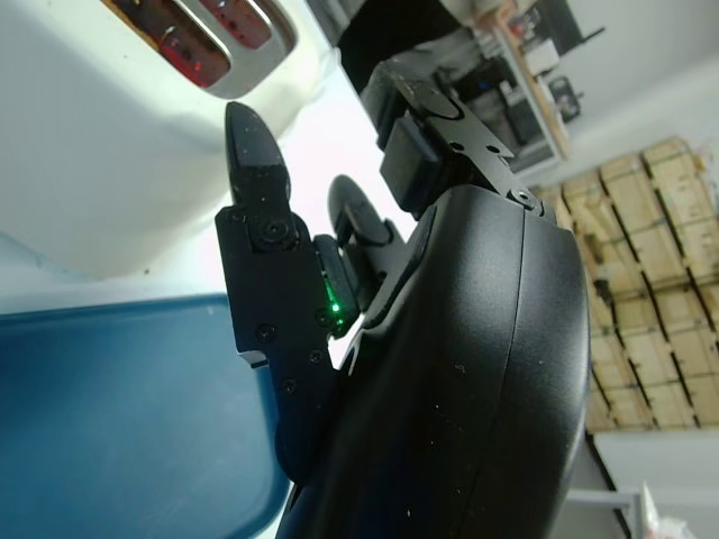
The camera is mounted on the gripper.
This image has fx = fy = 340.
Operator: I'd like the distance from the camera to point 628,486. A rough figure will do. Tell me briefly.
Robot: It's about 2820 millimetres away.
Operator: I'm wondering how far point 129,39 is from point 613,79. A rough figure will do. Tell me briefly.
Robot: The distance is about 3493 millimetres.
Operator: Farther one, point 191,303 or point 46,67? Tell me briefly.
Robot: Point 191,303 is more distant.
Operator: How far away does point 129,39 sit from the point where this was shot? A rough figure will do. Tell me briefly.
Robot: Estimated at 99 millimetres.
